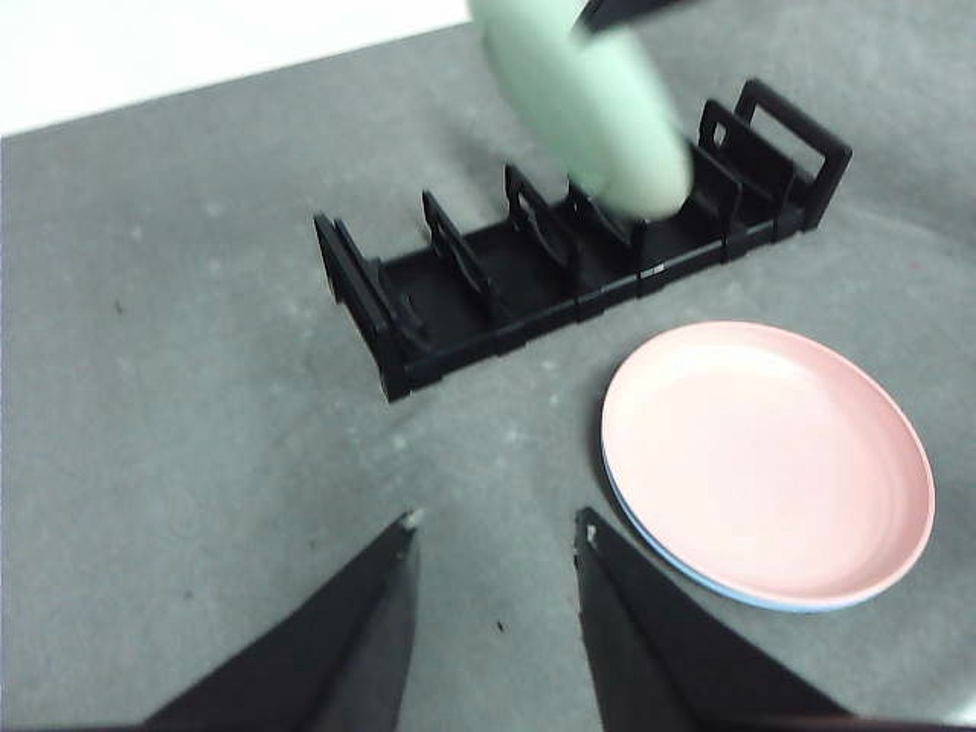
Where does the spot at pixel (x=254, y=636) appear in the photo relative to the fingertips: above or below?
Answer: below
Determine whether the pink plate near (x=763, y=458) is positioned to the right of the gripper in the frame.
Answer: yes
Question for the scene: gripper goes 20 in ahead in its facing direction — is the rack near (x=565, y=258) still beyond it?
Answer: no
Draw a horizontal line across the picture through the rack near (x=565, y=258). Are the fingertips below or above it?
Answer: below
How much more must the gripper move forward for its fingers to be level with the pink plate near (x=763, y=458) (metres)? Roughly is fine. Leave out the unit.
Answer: 0.31
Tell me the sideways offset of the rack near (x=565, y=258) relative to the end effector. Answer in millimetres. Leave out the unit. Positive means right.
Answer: +48
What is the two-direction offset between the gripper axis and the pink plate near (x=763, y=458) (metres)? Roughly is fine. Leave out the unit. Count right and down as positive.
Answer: (+0.17, +0.15)
